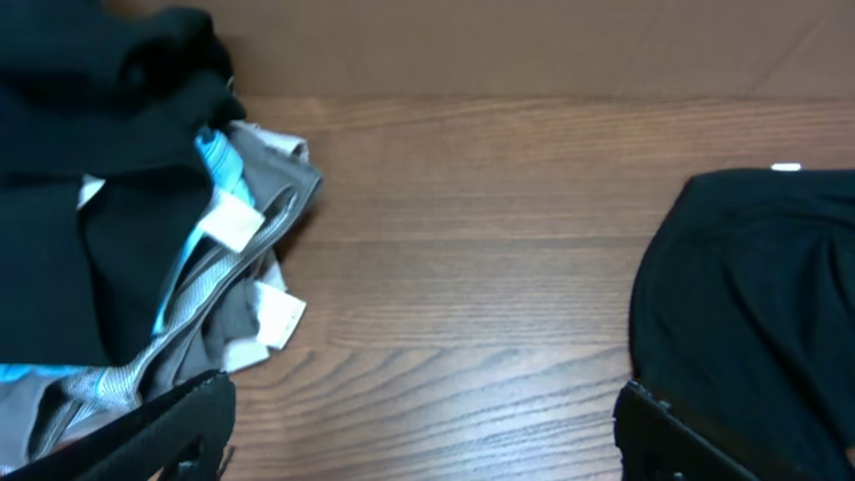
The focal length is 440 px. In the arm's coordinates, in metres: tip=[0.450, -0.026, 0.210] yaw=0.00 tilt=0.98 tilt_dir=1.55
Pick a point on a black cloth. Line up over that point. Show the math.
Black cloth: pixel (114, 91)
Where the gripper would land: (415, 457)
Error right in the image ≈ -0.150 m
Error up in the image ≈ 0.144 m
Image right, in the arm's axes = (cos(yaw), sin(yaw)) = (cos(0.00), sin(0.00)) = (1.000, 0.000)
Image up, in the arm's axes = (-sin(yaw), cos(yaw)) = (0.000, 1.000)
Move = error right * image right + error up * image up = -0.150 * (1.000, 0.000) + 0.144 * (0.000, 1.000) = (-0.150, 0.144) m
Goal = tip + move = (0.450, -0.026) + (-0.150, 0.144) = (0.300, 0.118) m
Distance to move = sqrt((-0.150)^2 + 0.144^2) = 0.208 m
Lined up already (within 0.02 m)? 0.208 >= 0.02, so no
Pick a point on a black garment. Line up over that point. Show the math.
Black garment: pixel (743, 309)
Where the gripper would land: (415, 457)
Error right in the image ≈ 0.251 m
Error up in the image ≈ 0.105 m
Image right, in the arm's axes = (cos(yaw), sin(yaw)) = (cos(0.00), sin(0.00)) = (1.000, 0.000)
Image up, in the arm's axes = (-sin(yaw), cos(yaw)) = (0.000, 1.000)
Move = error right * image right + error up * image up = 0.251 * (1.000, 0.000) + 0.105 * (0.000, 1.000) = (0.251, 0.105) m
Goal = tip + move = (0.450, -0.026) + (0.251, 0.105) = (0.701, 0.079) m
Distance to move = sqrt(0.251^2 + 0.105^2) = 0.272 m
Lined up already (within 0.02 m)? 0.272 >= 0.02, so no
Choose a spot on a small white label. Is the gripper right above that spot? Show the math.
Small white label: pixel (233, 221)
Where the gripper would land: (415, 457)
Error right in the image ≈ -0.112 m
Error up in the image ≈ 0.117 m
Image right, in the arm's axes = (cos(yaw), sin(yaw)) = (cos(0.00), sin(0.00)) = (1.000, 0.000)
Image up, in the arm's axes = (-sin(yaw), cos(yaw)) = (0.000, 1.000)
Move = error right * image right + error up * image up = -0.112 * (1.000, 0.000) + 0.117 * (0.000, 1.000) = (-0.112, 0.117) m
Goal = tip + move = (0.450, -0.026) + (-0.112, 0.117) = (0.338, 0.091) m
Distance to move = sqrt((-0.112)^2 + 0.117^2) = 0.162 m
Lined up (within 0.02 m)? 0.162 >= 0.02, so no
